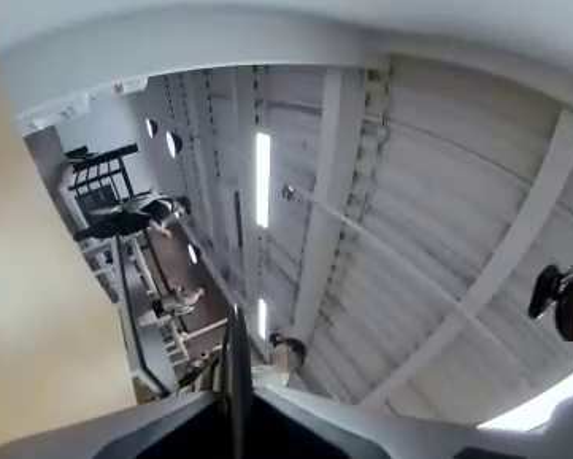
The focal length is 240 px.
Tell me the distance from the viewpoint to the point at [73, 374]. Use meters. Reply in plain English.
Answer: Seen from the camera, the point at [73, 374] lies at a depth of 0.258 m.
What's the distance from my viewpoint to the point at [34, 121], in meters? Reply in plain English.
Answer: The camera is separated from the point at [34, 121] by 0.997 m.
Give an estimate of the distance between the point at [73, 374] and the point at [49, 366]. Use meters. Reply in plain English.
Answer: Between the point at [73, 374] and the point at [49, 366], the distance is 0.074 m.
